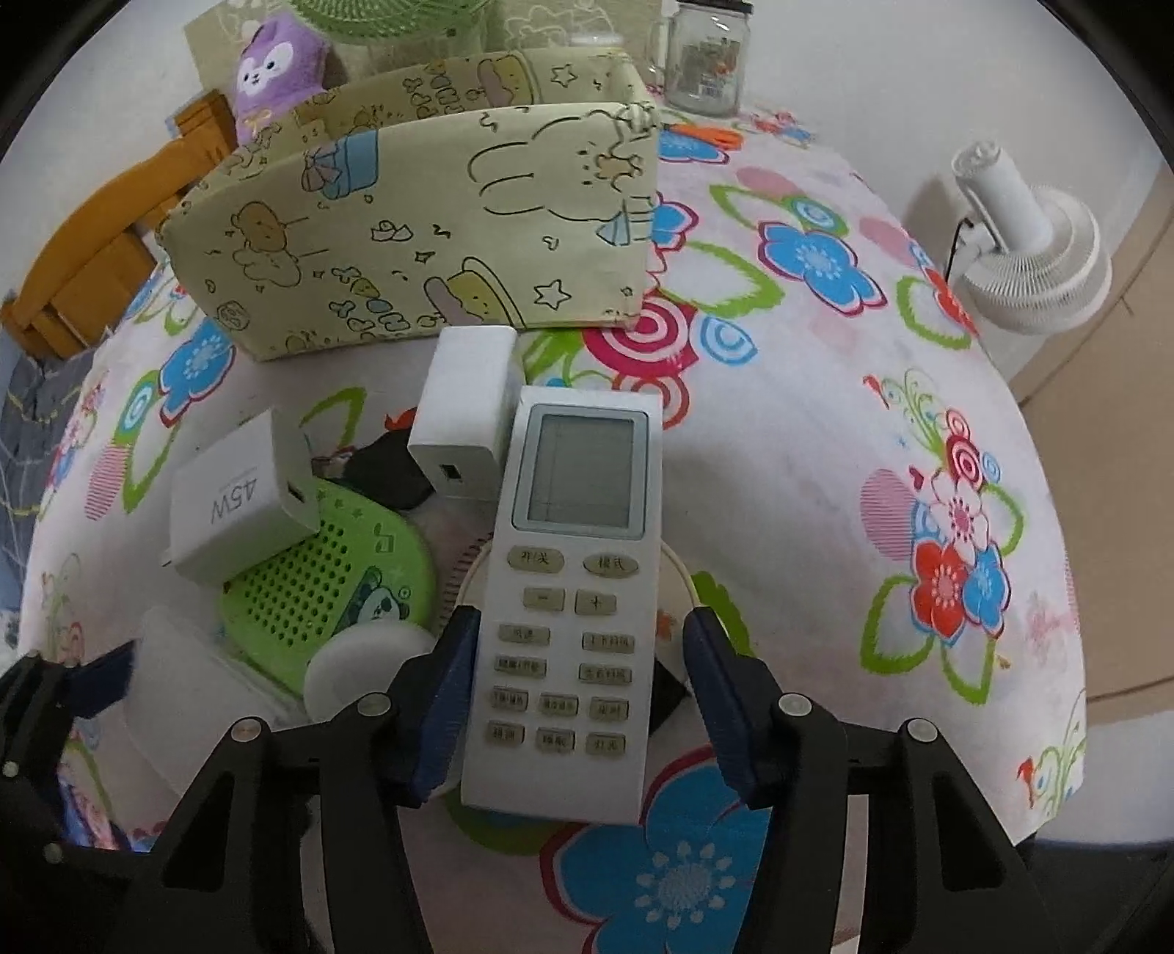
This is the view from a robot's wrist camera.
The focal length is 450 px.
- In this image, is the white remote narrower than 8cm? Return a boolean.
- true
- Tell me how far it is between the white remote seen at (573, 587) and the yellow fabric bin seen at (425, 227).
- roughly 12.1cm
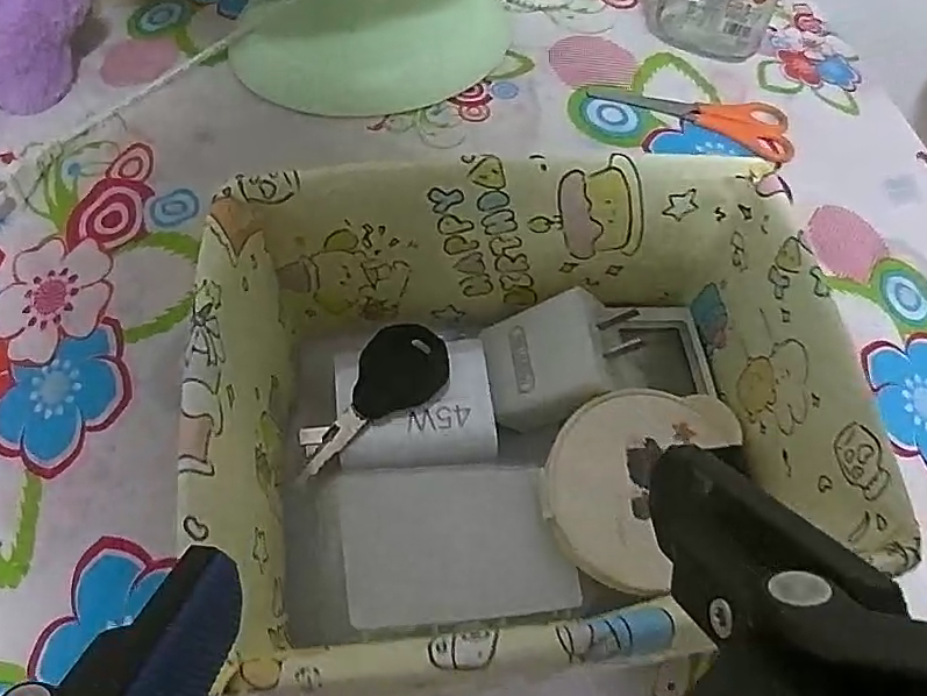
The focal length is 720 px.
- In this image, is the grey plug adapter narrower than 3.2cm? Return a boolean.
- false
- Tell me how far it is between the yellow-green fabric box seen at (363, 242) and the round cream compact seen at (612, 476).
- roughly 11.7cm
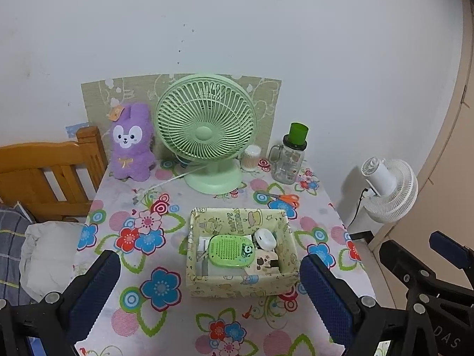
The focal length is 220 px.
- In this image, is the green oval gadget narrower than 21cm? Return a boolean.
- true
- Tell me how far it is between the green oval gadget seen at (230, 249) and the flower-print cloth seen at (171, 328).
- roughly 19.6cm
